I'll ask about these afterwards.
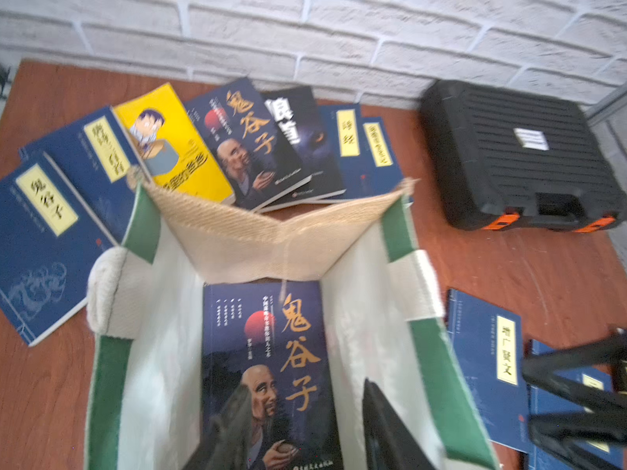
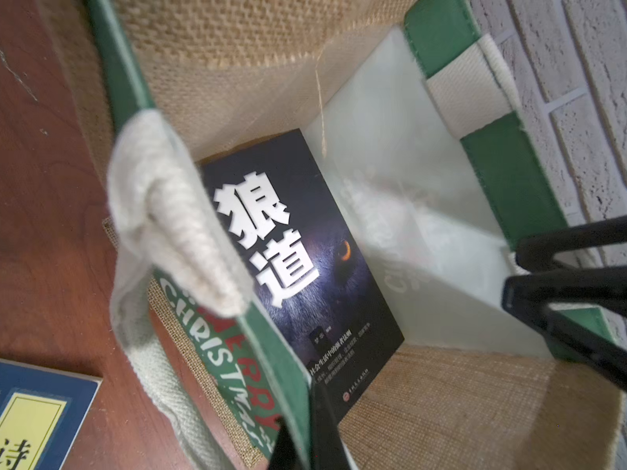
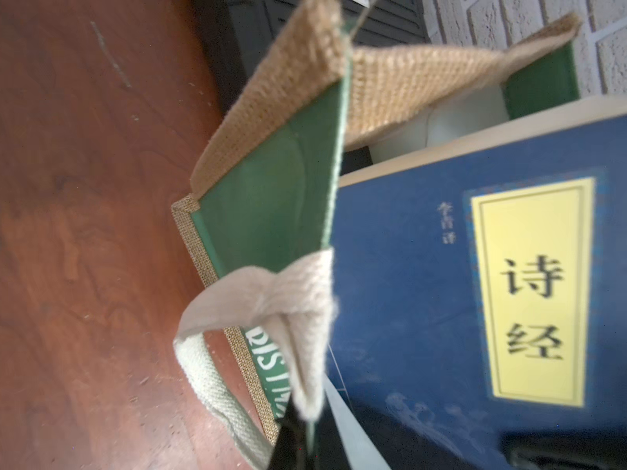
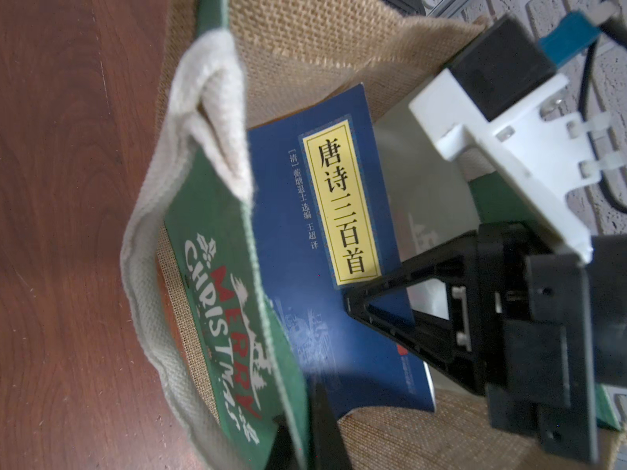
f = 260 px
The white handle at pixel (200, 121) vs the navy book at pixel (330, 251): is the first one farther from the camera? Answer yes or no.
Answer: No.
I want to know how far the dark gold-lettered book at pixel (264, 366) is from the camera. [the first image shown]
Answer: I'd say 305 mm.
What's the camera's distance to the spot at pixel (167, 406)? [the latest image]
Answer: Roughly 227 mm.
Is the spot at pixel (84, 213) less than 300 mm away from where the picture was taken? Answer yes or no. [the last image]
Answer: Yes.
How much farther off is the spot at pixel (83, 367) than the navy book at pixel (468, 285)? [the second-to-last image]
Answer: 78 mm.
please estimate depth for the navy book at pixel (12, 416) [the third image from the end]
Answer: The navy book at pixel (12, 416) sits about 174 mm away.
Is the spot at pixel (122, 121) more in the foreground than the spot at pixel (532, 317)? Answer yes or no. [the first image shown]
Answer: Yes.
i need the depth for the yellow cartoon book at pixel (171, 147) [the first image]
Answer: Approximately 383 mm.
